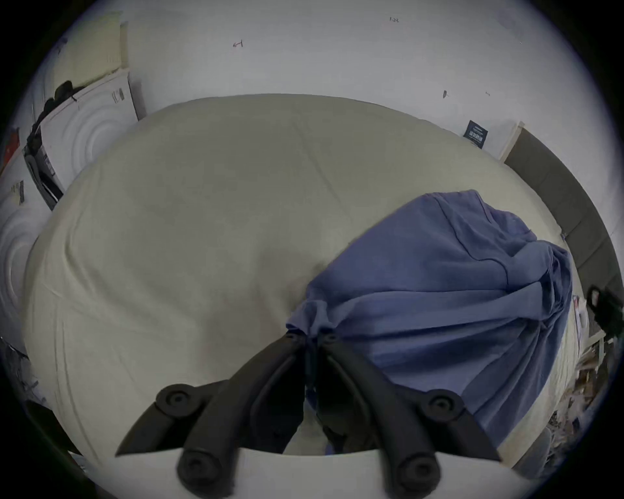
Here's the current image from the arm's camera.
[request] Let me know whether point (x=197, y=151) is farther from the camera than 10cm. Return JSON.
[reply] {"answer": true}
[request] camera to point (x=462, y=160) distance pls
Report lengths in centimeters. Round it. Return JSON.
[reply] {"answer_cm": 35}
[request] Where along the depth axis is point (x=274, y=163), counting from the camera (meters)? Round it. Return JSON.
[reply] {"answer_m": 0.21}
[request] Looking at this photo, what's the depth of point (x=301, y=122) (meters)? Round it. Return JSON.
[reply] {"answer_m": 0.32}
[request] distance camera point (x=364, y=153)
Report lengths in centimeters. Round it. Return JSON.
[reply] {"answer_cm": 25}
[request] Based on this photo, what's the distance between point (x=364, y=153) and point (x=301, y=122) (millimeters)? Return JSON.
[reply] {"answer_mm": 162}
